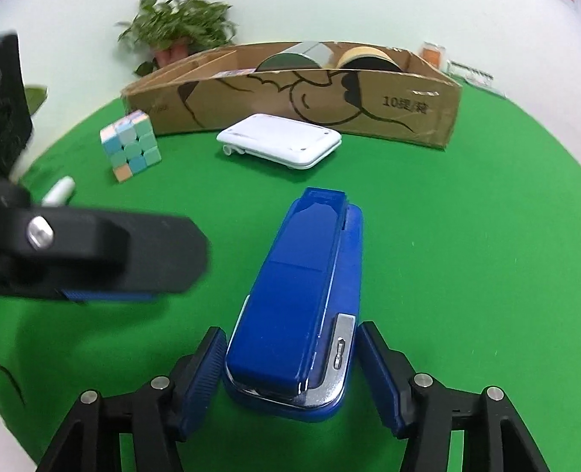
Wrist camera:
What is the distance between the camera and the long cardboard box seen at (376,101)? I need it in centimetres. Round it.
Somewhere near 25 centimetres.
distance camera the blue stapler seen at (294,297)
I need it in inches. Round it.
The blue stapler seen at (294,297) sits about 4 inches away.
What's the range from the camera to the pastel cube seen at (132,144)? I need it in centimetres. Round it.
About 24 centimetres.
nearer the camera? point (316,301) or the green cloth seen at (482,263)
Point (316,301) is in front.
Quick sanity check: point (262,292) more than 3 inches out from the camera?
yes
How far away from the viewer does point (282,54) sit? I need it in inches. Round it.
It's about 10 inches away.
